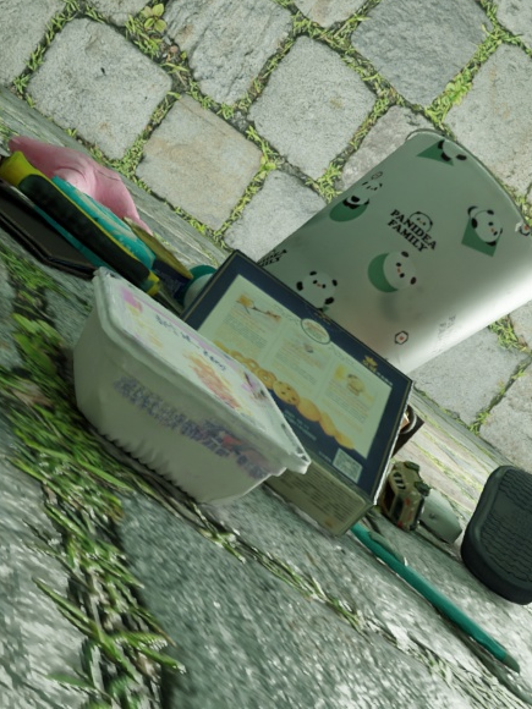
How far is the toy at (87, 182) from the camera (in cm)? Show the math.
Endpoints: (8, 147), (149, 226)
True size ≈ 19.7 cm
Size in pixels = √((149 - 8)² + (226 - 147)²) = 162 px
Focal length ≈ 1120 px
Distance = focal length × true size / size in pixels = 1120 × 19.7 / 162 = 136.2 cm
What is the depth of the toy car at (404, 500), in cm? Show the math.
Endpoints: (415, 463), (393, 523)
True size ≈ 5.8 cm
Size in pixels = √((415 - 393)² + (523 - 463)²) = 64 px
Distance = focal length × true size / size in pixels = 1120 × 5.8 / 64 = 101.5 cm
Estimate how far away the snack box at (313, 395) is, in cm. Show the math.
Endpoints: (182, 315), (386, 471)
True size ≈ 19.0 cm
Size in pixels = √((386 - 182)² + (471 - 315)²) = 257 px
Distance = focal length × true size / size in pixels = 1120 × 19.0 / 257 = 82.8 cm
